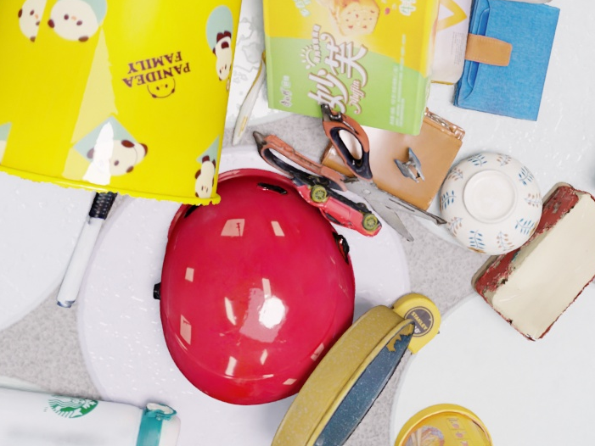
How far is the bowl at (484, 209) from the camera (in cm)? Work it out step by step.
Opposite edges: (491, 151), (491, 255)
Actual size ≈ 11.2 cm
Size in pixels = 255 − 151 = 104 px
Focal length ≈ 780 px
Distance from the camera = focal length × actual size ÷ size in pixels = 780 × 11.2 ÷ 104 = 84.0 cm
